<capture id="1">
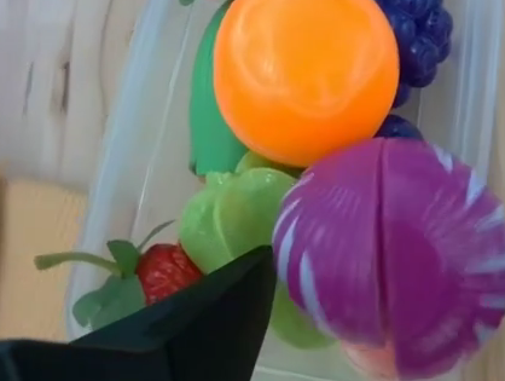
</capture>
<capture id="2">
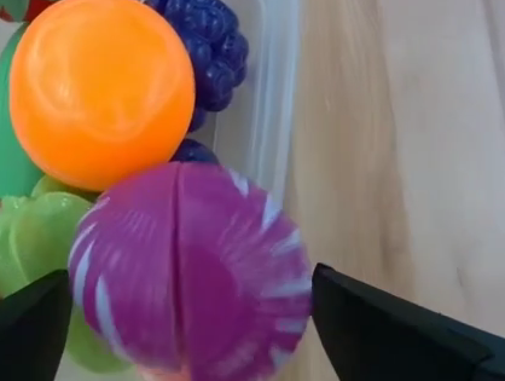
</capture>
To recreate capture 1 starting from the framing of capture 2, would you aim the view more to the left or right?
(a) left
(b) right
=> a
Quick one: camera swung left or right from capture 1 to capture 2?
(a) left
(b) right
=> b
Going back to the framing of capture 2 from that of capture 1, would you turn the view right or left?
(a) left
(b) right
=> b
